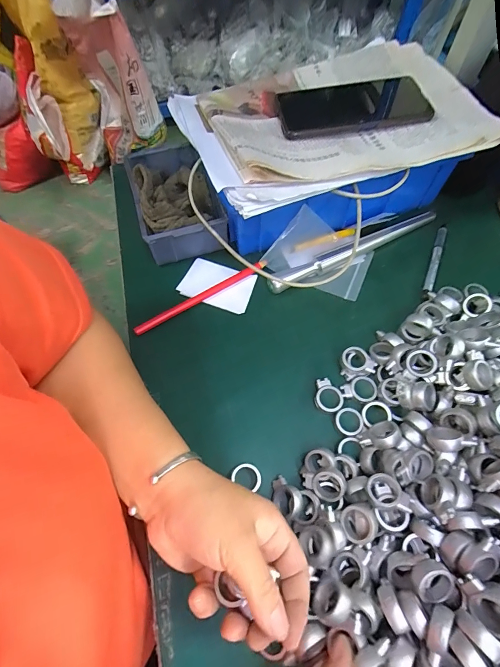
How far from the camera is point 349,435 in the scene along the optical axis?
0.313 metres

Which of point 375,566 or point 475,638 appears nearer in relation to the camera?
point 475,638

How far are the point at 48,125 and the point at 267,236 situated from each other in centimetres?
162.4

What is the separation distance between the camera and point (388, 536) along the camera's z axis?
0.260 metres

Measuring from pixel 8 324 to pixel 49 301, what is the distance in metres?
0.041

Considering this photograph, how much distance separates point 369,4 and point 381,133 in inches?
65.20

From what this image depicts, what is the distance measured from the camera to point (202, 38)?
1.557 metres

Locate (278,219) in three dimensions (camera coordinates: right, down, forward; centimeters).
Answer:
(3.2, -12.7, 38.2)

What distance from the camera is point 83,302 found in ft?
0.901

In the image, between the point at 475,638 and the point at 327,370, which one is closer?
the point at 475,638

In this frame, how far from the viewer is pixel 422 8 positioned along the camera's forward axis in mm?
1280

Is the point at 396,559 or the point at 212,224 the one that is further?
the point at 212,224

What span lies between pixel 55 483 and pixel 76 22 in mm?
1941

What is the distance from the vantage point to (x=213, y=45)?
1.569 metres

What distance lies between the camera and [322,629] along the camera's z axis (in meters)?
0.235

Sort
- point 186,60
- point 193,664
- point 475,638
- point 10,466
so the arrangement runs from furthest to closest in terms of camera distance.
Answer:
point 186,60
point 193,664
point 475,638
point 10,466

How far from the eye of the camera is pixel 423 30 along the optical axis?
1.341 m

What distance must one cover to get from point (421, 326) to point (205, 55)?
1.889 metres

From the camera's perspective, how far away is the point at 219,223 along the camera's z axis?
375 mm

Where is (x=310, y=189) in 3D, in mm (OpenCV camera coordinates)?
(58, -136, 323)

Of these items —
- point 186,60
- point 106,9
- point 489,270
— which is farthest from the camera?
point 186,60

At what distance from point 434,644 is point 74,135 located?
6.858 feet

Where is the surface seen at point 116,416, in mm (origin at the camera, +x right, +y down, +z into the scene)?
(-98, 61, 251)
